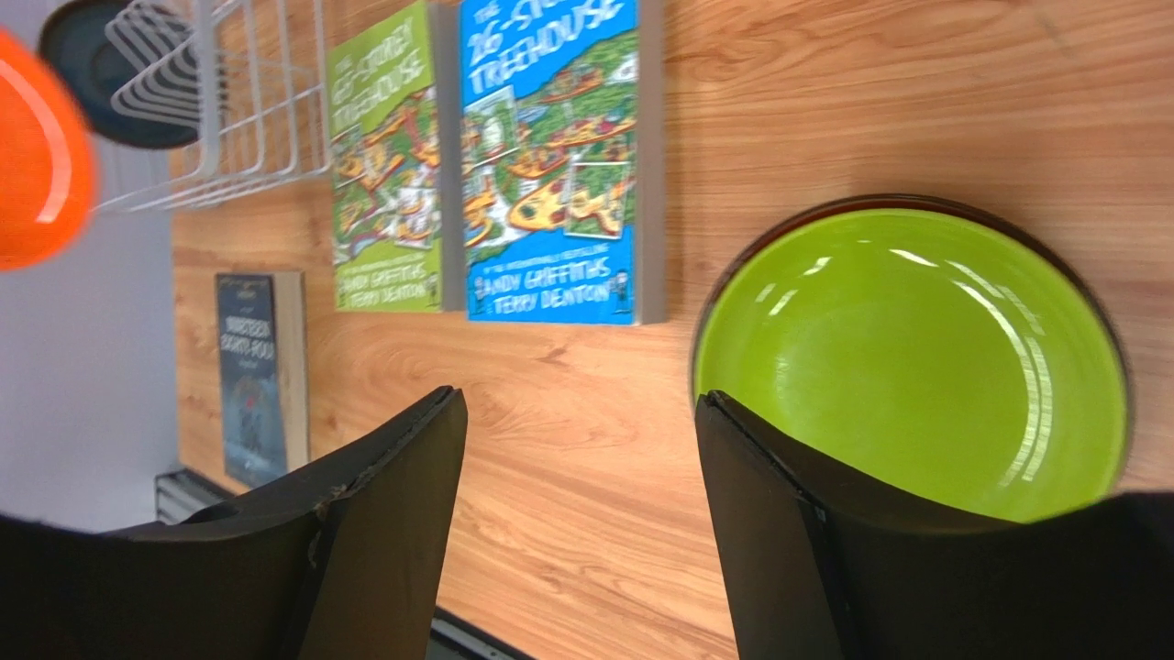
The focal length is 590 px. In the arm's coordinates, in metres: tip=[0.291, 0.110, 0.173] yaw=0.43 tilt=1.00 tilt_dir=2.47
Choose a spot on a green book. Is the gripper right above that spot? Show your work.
Green book: pixel (387, 165)
Where the gripper would land: (769, 356)
Offset right in the picture ≈ -0.259 m
Offset up in the picture ≈ 0.123 m
Picture right, in the arm's axes = (cos(yaw), sin(yaw)) = (cos(0.43), sin(0.43)) = (0.909, 0.417)
Picture up, in the arm's axes = (-sin(yaw), cos(yaw)) = (-0.417, 0.909)
Move = offset right × picture right + offset up × picture up = -0.259 × (0.909, 0.417) + 0.123 × (-0.417, 0.909) = (-0.287, 0.004) m
Target = tip + move = (0.291, 0.110) + (-0.287, 0.004) = (0.004, 0.114) m
Length of the move = √((-0.287)² + 0.004²) = 0.287 m
Lined up (within 0.02 m)? 0.287 ≥ 0.02, so no
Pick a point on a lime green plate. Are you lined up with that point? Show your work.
Lime green plate: pixel (911, 357)
Where the gripper would land: (769, 356)
Offset right in the picture ≈ 0.057 m
Offset up in the picture ≈ 0.001 m
Picture right, in the arm's axes = (cos(yaw), sin(yaw)) = (cos(0.43), sin(0.43)) = (0.909, 0.417)
Picture up, in the arm's axes = (-sin(yaw), cos(yaw)) = (-0.417, 0.909)
Move = offset right × picture right + offset up × picture up = 0.057 × (0.909, 0.417) + 0.001 × (-0.417, 0.909) = (0.051, 0.025) m
Target = tip + move = (0.291, 0.110) + (0.051, 0.025) = (0.342, 0.135) m
Length of the move = √(0.051² + 0.025²) = 0.057 m
Lined up (within 0.02 m)? 0.057 ≥ 0.02, so no
